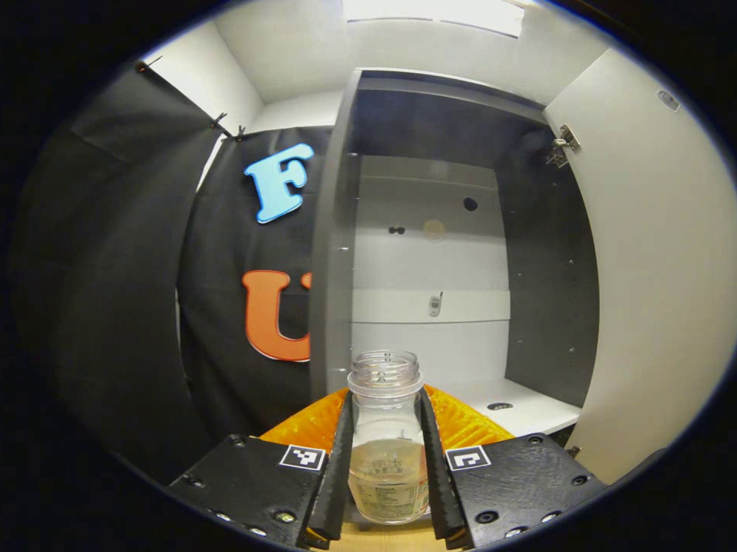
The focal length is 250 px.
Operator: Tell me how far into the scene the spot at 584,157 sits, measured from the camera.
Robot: ~209 millimetres
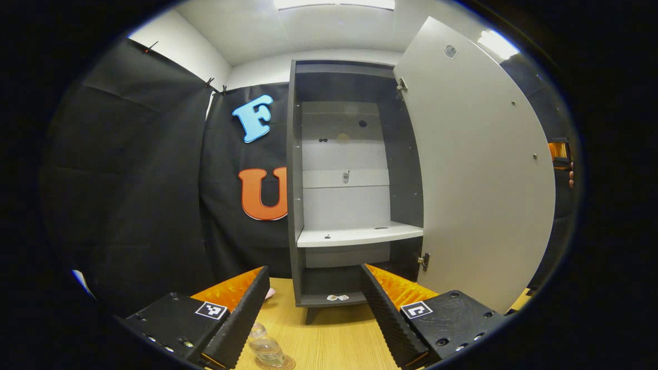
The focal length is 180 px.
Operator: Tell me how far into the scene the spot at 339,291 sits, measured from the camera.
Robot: ~408 millimetres
